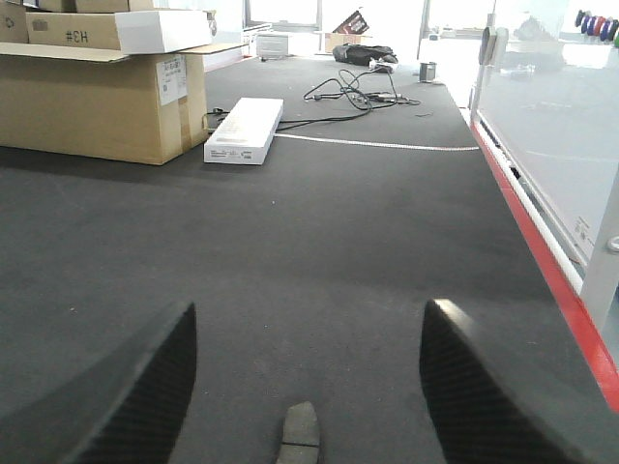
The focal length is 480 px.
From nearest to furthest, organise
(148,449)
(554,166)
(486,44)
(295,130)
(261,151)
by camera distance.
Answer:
(148,449)
(554,166)
(261,151)
(295,130)
(486,44)

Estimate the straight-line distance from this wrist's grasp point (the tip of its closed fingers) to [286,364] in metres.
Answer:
0.413

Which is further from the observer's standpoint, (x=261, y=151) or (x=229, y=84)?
(x=229, y=84)

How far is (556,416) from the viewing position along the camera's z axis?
2.79 inches

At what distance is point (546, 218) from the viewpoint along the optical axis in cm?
86.7

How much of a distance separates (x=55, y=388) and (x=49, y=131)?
2.677 feet

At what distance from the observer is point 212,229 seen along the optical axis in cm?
80.2

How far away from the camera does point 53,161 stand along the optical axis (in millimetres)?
1095

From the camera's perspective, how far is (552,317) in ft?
1.990

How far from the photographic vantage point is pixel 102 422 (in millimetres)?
68

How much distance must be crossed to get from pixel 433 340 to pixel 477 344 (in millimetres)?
17

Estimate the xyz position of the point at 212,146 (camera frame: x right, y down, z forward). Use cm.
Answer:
(-22.5, -16.3, 110.7)

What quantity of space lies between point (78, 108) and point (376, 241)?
28.95 inches

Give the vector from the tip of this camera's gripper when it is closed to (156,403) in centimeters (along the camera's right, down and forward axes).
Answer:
(-2.9, 0.5, -2.9)

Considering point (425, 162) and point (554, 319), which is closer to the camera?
point (554, 319)

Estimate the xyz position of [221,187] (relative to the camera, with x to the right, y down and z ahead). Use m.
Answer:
(-0.180, -0.062, 0.984)

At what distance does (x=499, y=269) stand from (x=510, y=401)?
68.5cm

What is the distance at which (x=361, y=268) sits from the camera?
704 millimetres

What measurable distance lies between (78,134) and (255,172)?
1.361 ft

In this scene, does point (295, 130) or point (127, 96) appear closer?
point (127, 96)

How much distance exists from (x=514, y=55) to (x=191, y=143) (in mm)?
881

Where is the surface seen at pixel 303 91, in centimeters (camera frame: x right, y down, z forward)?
(-2.8, -54.2, 206.3)

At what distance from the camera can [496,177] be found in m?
1.089

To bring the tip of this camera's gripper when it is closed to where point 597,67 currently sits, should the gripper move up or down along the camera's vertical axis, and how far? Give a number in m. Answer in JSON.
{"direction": "up", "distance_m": 0.252}

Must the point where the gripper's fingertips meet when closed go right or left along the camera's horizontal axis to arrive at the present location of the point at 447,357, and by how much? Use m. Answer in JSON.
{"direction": "right", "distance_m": 0.029}

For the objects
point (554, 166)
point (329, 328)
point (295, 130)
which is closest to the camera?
point (329, 328)

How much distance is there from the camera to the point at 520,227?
84.9cm
